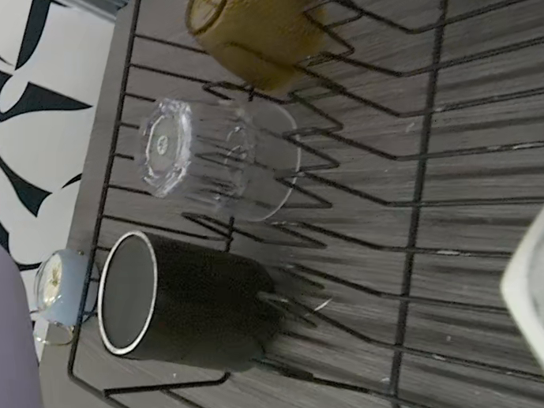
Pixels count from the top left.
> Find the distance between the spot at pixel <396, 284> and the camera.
about 37.4 centimetres
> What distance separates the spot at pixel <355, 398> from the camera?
about 37.5 centimetres
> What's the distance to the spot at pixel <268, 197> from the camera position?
about 40.2 centimetres
